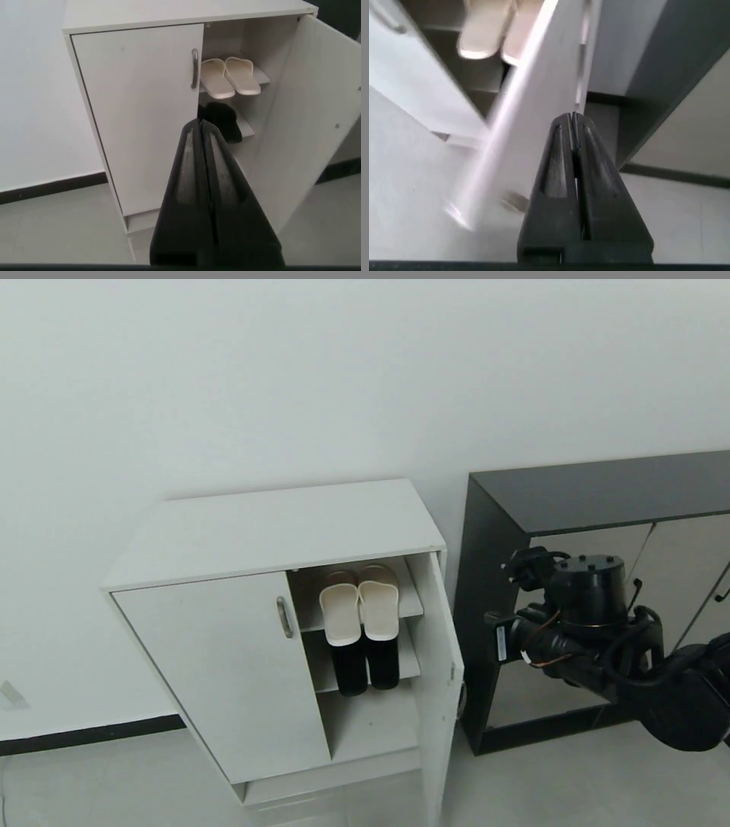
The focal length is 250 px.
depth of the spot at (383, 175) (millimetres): 1021
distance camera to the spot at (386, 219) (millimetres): 974
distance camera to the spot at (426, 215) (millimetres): 958
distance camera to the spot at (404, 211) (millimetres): 968
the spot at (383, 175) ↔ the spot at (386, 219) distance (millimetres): 180
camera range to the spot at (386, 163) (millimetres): 1036
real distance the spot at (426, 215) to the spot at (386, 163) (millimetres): 292
